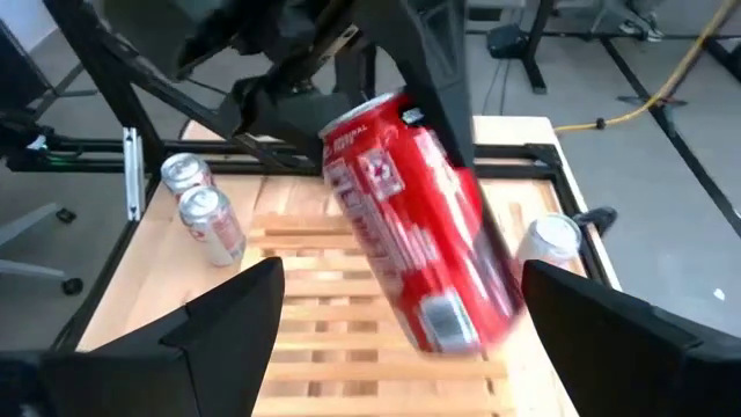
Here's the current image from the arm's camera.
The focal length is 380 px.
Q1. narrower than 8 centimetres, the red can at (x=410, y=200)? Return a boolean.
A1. True

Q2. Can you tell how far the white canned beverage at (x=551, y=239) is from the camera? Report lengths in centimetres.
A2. The white canned beverage at (x=551, y=239) sits about 47.2 centimetres away.

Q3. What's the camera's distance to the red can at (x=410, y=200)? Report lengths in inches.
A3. Close to 6.3 inches.

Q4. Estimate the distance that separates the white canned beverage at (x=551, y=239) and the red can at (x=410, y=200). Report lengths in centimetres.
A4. Best guess: 37.7 centimetres.

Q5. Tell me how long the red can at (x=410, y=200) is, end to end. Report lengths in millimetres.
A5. Looks like 118 millimetres.

